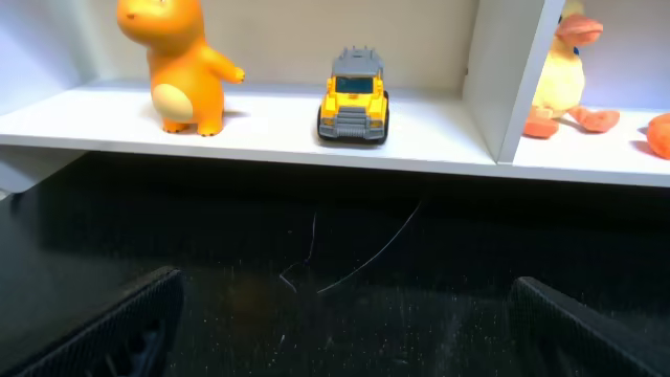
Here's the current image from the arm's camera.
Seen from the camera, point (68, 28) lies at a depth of 17.9 in.
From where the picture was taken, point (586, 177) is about 10.9 in away.
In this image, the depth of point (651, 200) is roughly 15.0 in.
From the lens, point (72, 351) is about 2.4 in away.
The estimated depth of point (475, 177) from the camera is 16.8 in.
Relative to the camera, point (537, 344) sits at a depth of 3.3 in.
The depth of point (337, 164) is 12.0 in.
